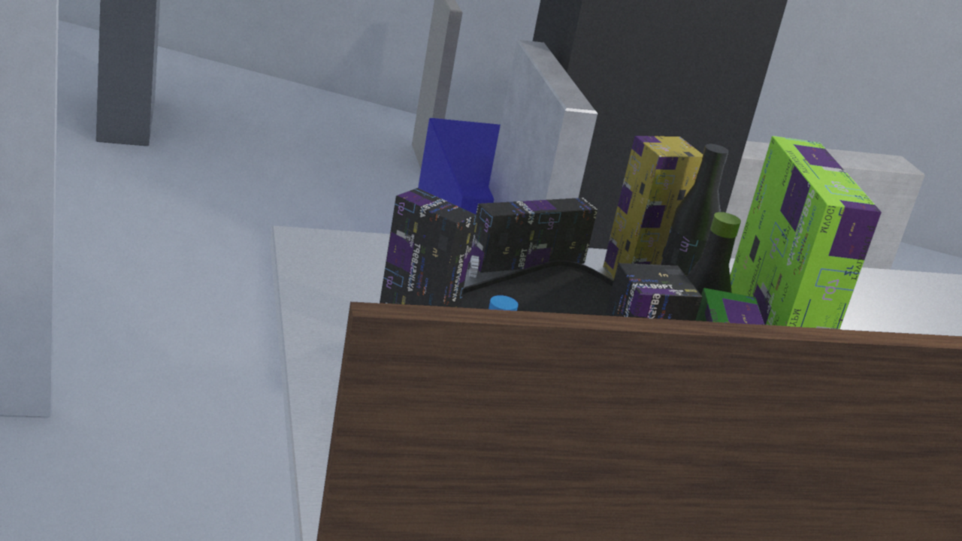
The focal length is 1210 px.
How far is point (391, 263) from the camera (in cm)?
139.7
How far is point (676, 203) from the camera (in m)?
1.608
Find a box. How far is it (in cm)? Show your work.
Pixel: (650, 199)
Edges: (618, 200), (673, 214)
Size in pixels = √((673 − 618)² + (214 − 200)²) = 57 px
Physical size ≈ 7.9 cm
Distance = focal length × physical size ÷ size in pixels = 1210 × 7.9 ÷ 57 = 167.7 cm
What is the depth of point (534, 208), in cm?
162.9
